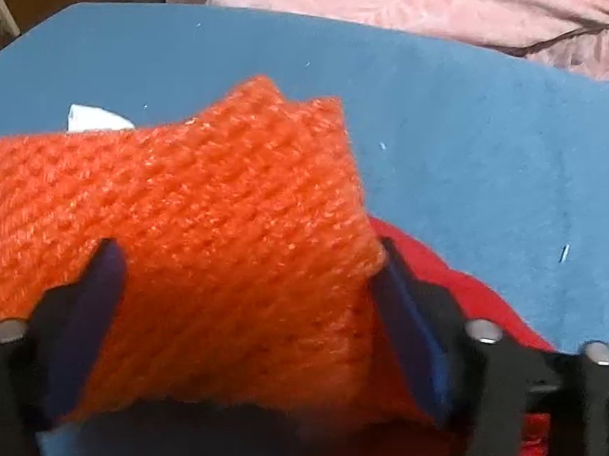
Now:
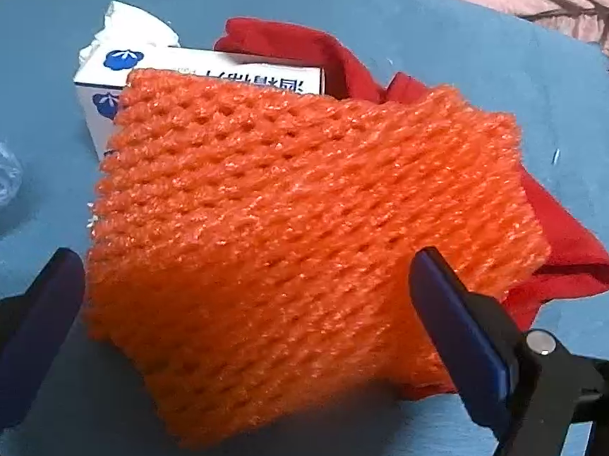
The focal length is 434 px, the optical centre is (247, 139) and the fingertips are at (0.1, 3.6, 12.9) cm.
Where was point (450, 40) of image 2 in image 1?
[456, 103]
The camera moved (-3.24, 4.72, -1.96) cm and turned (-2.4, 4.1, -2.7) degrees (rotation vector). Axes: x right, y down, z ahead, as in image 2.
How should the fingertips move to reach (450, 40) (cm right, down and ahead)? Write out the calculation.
Match in image 1: (456, 103)
Lens distortion: too large to triangulate
Depth ≈ 30.0 cm
Right of the camera ≈ 15.5 cm
Down from the camera ≈ -7.6 cm
Offset = (right, down, depth) - fingertips = (15.5, -7.6, 30.0) - (0.1, 3.6, 12.9) = (15.4, -11.2, 17.1) cm
Between the fingers? no
